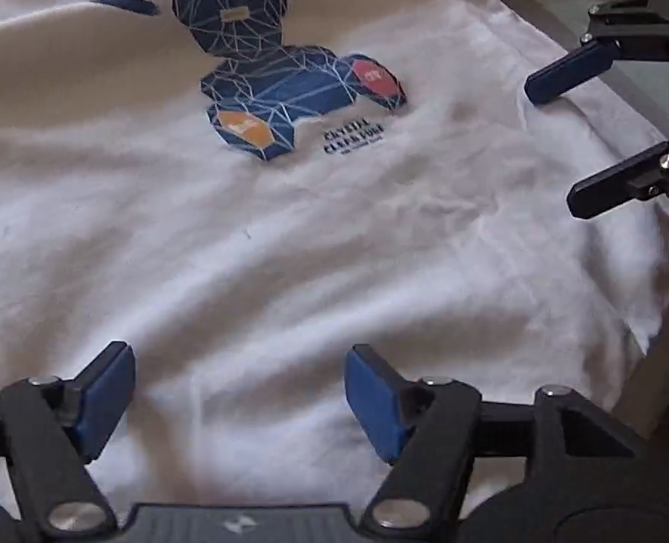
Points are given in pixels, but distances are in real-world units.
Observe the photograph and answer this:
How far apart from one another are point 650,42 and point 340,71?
16.7 centimetres

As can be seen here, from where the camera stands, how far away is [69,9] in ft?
0.670

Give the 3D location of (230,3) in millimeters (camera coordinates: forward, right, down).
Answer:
(253, -50, -137)

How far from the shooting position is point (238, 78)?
24.3 cm

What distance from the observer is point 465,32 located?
0.320 metres

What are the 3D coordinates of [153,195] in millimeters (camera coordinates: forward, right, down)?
(193, -66, -28)

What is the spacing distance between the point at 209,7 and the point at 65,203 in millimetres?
132

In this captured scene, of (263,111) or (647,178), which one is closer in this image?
(647,178)

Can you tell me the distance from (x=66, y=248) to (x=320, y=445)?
0.106 meters

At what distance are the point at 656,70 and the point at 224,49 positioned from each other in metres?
0.362

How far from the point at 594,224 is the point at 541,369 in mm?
94

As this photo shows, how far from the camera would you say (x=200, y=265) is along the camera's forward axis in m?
0.182

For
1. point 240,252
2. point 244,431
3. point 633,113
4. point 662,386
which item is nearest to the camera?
point 244,431

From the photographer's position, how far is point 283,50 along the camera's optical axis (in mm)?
266

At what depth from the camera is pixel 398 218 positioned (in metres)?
0.216

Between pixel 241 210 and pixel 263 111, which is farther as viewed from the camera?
pixel 263 111

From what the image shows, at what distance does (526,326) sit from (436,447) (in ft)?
0.430

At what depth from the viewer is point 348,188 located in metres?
0.218

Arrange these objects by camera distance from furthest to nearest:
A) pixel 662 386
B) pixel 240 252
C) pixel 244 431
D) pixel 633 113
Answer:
pixel 633 113 → pixel 662 386 → pixel 240 252 → pixel 244 431

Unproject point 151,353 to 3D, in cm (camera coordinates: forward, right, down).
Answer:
(16.1, -5.5, 2.6)

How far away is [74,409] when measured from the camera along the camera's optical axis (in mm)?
94

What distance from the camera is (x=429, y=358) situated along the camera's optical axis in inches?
7.27

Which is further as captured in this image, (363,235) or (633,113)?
(633,113)
